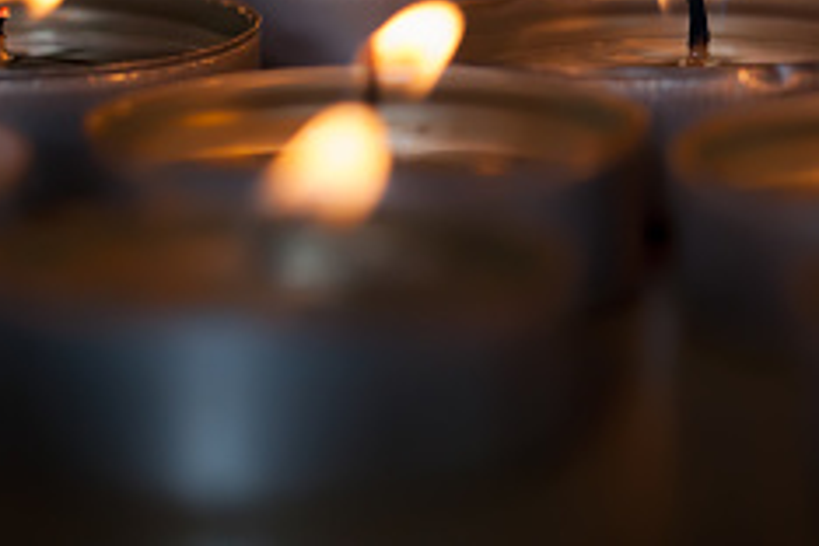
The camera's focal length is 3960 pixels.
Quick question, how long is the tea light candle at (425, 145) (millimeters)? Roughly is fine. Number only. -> 38
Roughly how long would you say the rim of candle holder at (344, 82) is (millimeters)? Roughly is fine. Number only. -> 38
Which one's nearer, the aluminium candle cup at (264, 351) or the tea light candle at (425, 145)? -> aluminium candle cup
